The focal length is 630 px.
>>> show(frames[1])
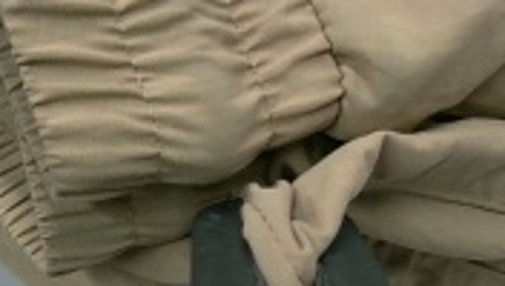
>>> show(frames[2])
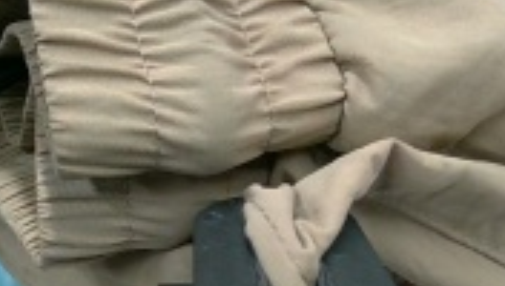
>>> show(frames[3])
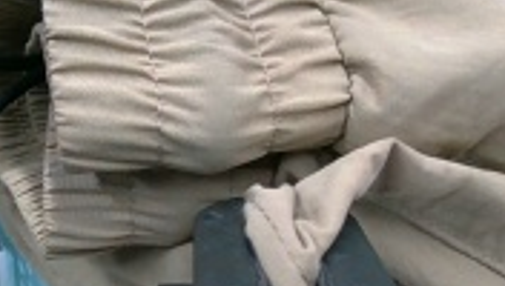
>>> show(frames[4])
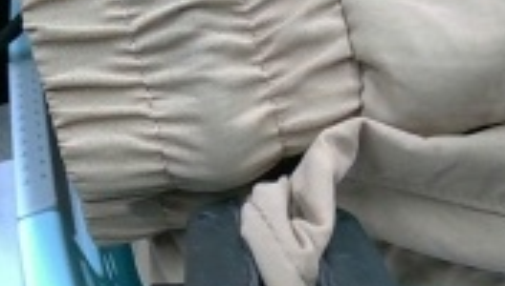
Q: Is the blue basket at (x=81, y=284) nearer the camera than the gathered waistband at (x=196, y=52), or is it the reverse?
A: Should be the gathered waistband.
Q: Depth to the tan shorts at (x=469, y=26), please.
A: 3.8 inches or so.
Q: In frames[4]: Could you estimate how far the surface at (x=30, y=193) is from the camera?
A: Approximately 6.2 inches.
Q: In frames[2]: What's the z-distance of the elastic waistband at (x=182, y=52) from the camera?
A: Its depth is about 3.9 inches.
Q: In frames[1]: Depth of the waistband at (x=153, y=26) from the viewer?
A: Depth: 3.8 inches.
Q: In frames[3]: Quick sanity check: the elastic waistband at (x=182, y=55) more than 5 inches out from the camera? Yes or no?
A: no
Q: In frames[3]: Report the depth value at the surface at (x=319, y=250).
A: 3.5 inches.
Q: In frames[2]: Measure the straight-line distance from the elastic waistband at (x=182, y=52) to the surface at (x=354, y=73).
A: My estimate is 1.2 inches.
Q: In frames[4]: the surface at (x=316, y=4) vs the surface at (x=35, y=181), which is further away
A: It would be the surface at (x=35, y=181).
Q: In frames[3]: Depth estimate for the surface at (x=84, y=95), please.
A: About 3.7 inches from the camera.
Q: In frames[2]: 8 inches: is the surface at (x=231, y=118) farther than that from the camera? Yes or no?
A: no
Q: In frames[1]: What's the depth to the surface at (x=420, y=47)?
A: It's about 3.9 inches away.
